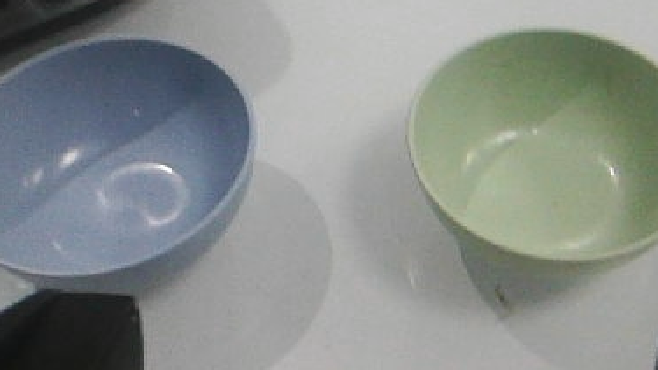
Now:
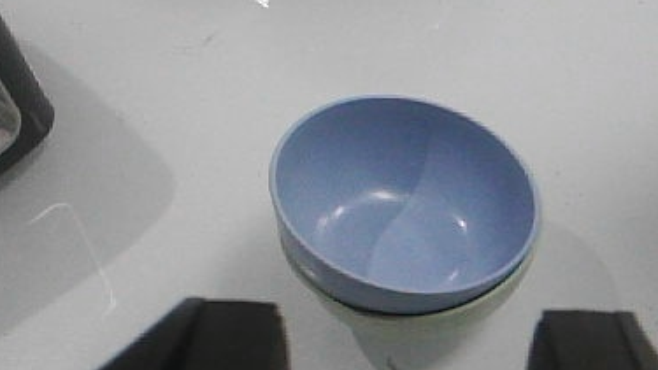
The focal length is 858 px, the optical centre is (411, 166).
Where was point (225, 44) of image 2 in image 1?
out of view
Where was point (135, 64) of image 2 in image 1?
out of view
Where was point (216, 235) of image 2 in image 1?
[328, 117]
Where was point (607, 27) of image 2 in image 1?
out of view
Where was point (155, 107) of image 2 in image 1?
out of view
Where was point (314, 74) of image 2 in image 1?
out of view
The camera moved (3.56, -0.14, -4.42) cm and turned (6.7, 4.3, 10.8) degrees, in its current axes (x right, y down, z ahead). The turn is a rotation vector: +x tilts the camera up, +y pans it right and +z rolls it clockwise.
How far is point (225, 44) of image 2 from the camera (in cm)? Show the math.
Match in image 1: out of view, so can't triangulate
Depth by eye ≈ 62.8 cm
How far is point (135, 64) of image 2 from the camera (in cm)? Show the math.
Match in image 1: out of view, so can't triangulate
Depth by eye ≈ 62.0 cm
